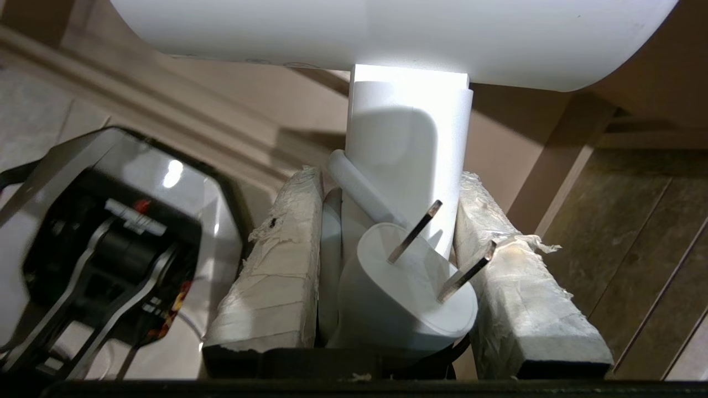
If I drew a straight line from the surface at (69, 180) to the surface at (539, 135), how long would it be? Answer in a sentence.
The 3D distance between the surface at (69, 180) and the surface at (539, 135) comes to 89.4 centimetres.

If I drew a straight line from the surface at (671, 163) to the surface at (155, 366), how long would it be? Answer in a sentence.
The 3D distance between the surface at (671, 163) and the surface at (155, 366) comes to 100.6 centimetres.

If I drew a straight line from the surface at (188, 320) to the surface at (63, 152), how long would it be? Answer in a sentence.
The 3D distance between the surface at (188, 320) and the surface at (63, 152) comes to 39.4 centimetres.

Which one is deeper in the image, the surface at (539, 135) or the surface at (671, 163)? Answer in a sentence.
Seen from the camera, of the surface at (671, 163) and the surface at (539, 135) the further one is the surface at (539, 135).

Where along the depth axis is the surface at (63, 152), counting from the camera? Answer in a sentence.
The surface at (63, 152) appears at a camera distance of 66.2 centimetres.

